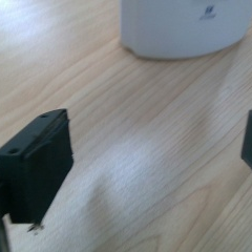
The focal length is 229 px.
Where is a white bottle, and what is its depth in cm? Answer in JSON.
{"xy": [188, 25], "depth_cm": 15.1}
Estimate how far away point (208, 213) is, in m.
0.126
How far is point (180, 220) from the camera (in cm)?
12.5
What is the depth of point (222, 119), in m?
0.153
